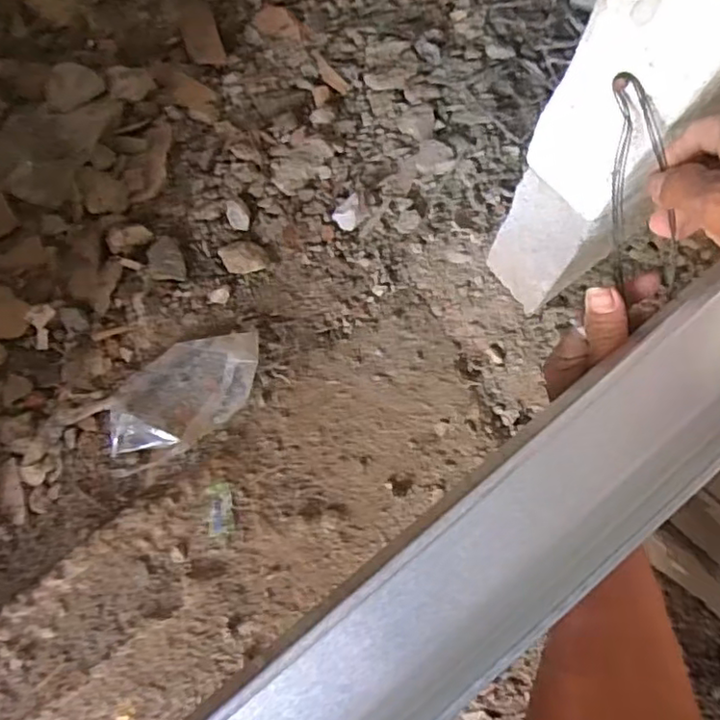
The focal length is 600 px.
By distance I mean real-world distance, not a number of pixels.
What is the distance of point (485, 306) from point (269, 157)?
12.75 inches

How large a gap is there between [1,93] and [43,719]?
71.0 centimetres

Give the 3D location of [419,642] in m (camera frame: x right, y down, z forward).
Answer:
(0.032, 0.151, 0.322)

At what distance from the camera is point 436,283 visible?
0.636 metres

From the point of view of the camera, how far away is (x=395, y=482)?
0.588m

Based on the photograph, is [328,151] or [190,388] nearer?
[190,388]

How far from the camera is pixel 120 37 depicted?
810 millimetres

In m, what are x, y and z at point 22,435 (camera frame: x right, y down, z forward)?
(-0.346, 0.078, 0.620)

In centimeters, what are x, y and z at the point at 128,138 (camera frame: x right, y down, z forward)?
(-28.9, -27.7, 75.3)

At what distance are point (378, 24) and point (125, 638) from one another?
0.771m

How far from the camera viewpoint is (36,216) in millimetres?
716

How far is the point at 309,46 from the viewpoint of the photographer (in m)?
0.793

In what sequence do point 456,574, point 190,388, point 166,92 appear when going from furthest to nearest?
point 166,92 → point 190,388 → point 456,574

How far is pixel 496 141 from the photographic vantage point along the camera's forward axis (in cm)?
68.4

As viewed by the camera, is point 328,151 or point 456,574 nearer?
point 456,574

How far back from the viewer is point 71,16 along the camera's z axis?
2.641 feet

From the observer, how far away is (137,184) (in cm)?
73.5

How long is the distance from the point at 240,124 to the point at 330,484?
1.520ft

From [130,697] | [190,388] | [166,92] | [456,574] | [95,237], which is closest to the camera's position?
[456,574]

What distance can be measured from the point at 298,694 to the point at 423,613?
0.077 metres

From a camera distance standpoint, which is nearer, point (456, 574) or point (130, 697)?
point (456, 574)

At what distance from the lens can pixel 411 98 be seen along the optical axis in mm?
729

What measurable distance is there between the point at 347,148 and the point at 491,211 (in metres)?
0.197
